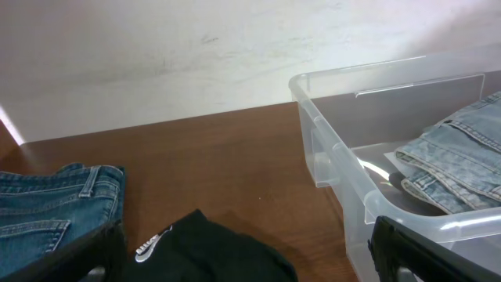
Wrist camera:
Tell me the sideways offset of the light jeans at (459, 164) relative to the end effector. Report lengths in inches. Leave out the unit. Use signs: + is left.
-9.5

Would the gripper still be short of the light jeans at (459, 164) after advancing 3 inches in the direction it points?
Yes

